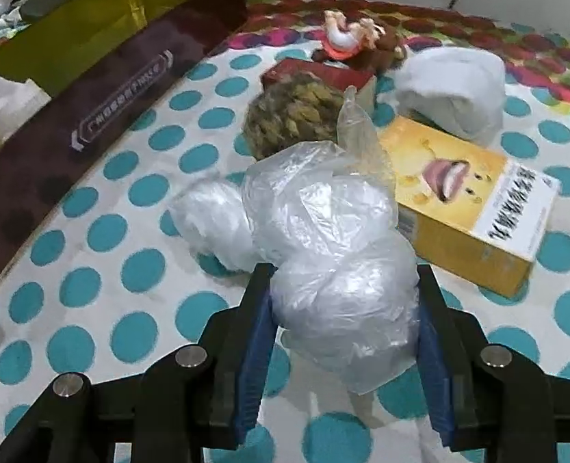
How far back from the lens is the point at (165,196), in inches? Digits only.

8.8

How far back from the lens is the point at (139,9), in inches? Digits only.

15.4

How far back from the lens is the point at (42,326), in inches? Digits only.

7.0

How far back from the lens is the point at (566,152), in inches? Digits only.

8.1

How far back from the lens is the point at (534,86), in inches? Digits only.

9.8

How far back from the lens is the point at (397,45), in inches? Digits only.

10.2

